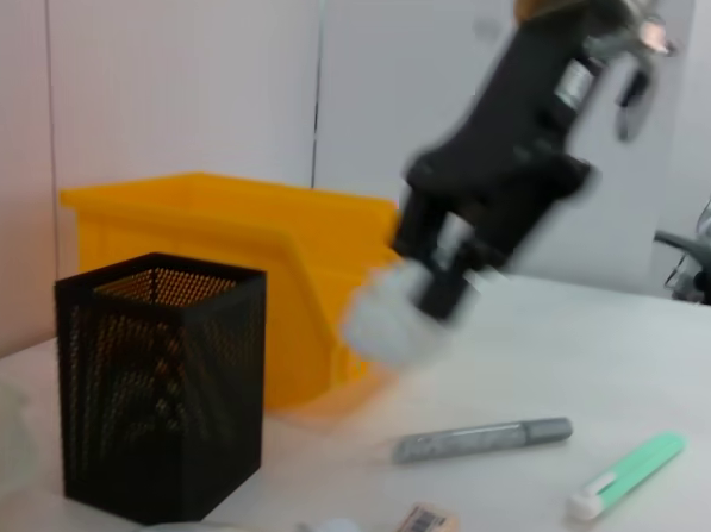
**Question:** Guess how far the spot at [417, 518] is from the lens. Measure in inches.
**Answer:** Around 13.2 inches.

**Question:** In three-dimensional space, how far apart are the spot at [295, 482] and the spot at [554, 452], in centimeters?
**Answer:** Roughly 15.6 centimeters.

